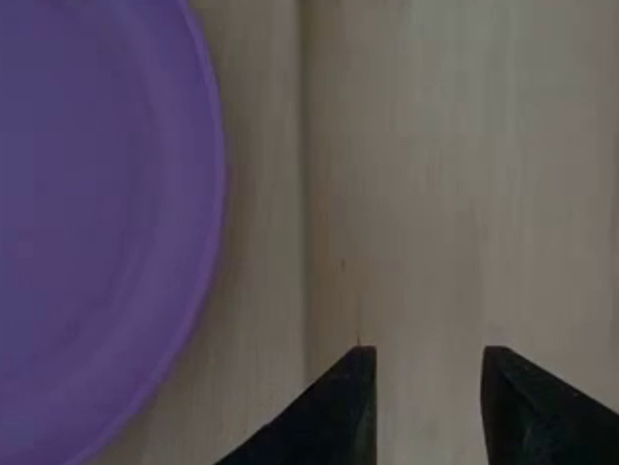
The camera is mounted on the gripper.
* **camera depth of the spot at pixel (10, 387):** 8.8 in.
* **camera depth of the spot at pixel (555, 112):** 9.1 in.
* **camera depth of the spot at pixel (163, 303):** 8.5 in.
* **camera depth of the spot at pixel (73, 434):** 8.5 in.
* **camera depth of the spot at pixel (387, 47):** 9.3 in.
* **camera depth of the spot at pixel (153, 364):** 8.4 in.
